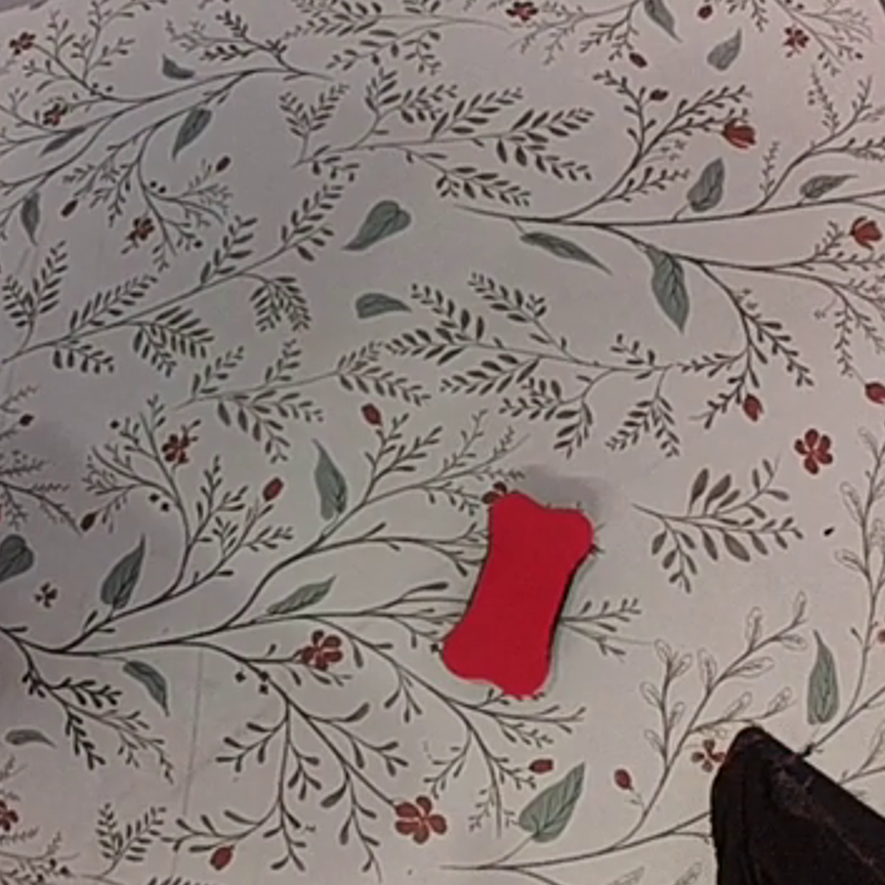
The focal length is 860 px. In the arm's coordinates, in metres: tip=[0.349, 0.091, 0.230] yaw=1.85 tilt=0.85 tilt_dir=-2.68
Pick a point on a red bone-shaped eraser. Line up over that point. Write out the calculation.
Red bone-shaped eraser: pixel (502, 638)
Where the gripper would land: (473, 722)
Error right in the image ≈ 0.013 m
Error up in the image ≈ 0.030 m
Image right, in the arm's axes = (cos(yaw), sin(yaw)) = (cos(1.85), sin(1.85)) = (-0.276, 0.961)
Image up, in the arm's axes = (-sin(yaw), cos(yaw)) = (-0.961, -0.276)
Move = error right × image right + error up × image up = 0.013 × (-0.276, 0.961) + 0.030 × (-0.961, -0.276) = (-0.032, 0.004) m
New position = tip + move = (0.349, 0.091) + (-0.032, 0.004) = (0.317, 0.095) m
Distance to move = √((-0.032)² + 0.004²) = 0.032 m
Already lined up (within 0.02 m)? 0.032 ≥ 0.02, so no
